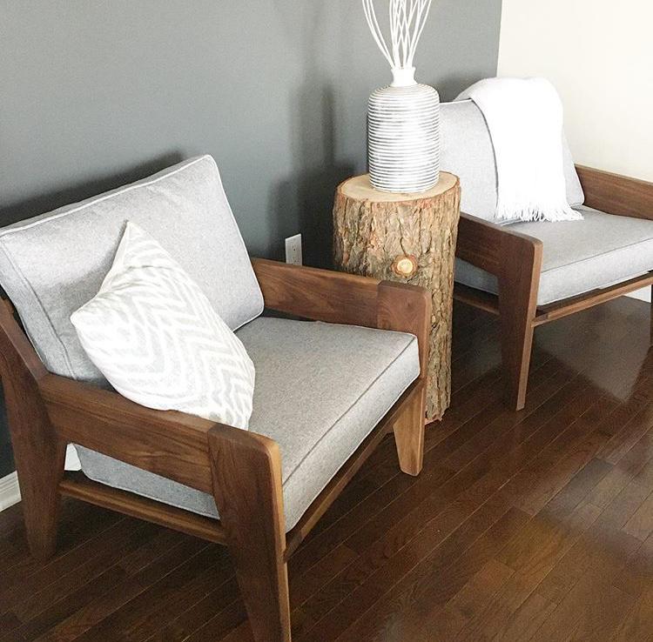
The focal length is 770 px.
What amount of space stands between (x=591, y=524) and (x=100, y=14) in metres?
1.65

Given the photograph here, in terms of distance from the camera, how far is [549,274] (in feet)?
7.02

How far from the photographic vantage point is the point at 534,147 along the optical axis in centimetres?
249

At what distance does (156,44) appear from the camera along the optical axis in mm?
1889

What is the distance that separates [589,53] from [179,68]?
5.23ft

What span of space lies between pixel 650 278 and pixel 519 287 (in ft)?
1.85

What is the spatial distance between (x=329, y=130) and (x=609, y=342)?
118cm

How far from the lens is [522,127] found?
8.14 feet

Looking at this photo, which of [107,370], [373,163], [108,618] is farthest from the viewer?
[373,163]

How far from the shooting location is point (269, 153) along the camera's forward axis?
2283 mm

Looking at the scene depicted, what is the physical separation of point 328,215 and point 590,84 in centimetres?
112

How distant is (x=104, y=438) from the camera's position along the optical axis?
1.45 meters

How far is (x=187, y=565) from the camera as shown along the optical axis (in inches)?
68.4

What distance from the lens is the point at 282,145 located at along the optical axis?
2.31 m

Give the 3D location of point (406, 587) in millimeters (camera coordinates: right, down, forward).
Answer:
(173, 580, 1669)

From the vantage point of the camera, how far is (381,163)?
198 cm

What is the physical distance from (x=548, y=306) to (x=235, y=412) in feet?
3.74

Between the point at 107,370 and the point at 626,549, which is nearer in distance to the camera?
the point at 107,370

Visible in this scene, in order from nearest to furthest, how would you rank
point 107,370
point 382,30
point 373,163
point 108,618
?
1. point 107,370
2. point 108,618
3. point 373,163
4. point 382,30

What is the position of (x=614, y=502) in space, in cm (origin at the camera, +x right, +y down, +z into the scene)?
(71, 45, 190)

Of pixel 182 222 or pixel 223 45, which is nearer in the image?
pixel 182 222

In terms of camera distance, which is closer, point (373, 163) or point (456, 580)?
point (456, 580)

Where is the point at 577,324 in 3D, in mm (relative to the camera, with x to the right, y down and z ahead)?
(890, 14, 2719)
